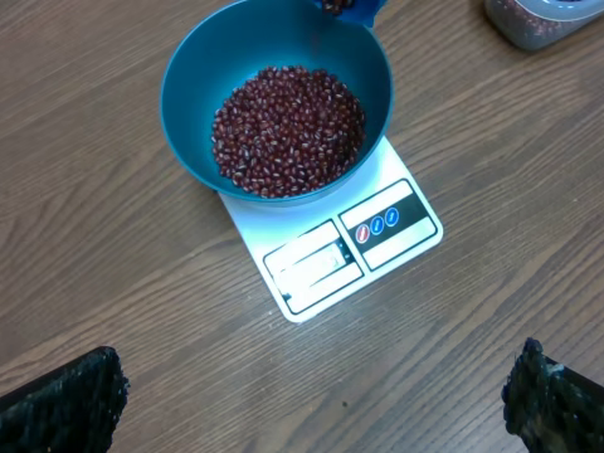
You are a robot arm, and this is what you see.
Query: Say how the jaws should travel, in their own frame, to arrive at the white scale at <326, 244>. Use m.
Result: Right by 0.002 m, down by 0.091 m, forward by 0.231 m
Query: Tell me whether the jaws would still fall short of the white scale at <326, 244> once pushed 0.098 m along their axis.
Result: Yep
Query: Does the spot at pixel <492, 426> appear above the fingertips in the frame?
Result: Nope
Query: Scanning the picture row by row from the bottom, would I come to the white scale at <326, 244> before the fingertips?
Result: Nope
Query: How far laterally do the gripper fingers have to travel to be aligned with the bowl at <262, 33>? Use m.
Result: Left by 0.051 m
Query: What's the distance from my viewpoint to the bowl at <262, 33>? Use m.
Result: About 0.334 m
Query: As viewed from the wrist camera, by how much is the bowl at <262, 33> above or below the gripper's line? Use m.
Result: Up by 0.069 m
